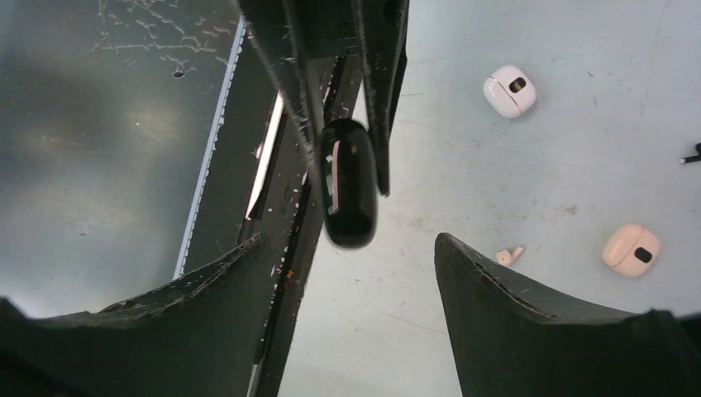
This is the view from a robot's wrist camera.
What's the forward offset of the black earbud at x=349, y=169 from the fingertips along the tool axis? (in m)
0.014 meters

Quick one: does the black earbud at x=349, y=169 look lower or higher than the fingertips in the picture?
higher

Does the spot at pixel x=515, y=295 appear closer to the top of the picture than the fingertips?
no

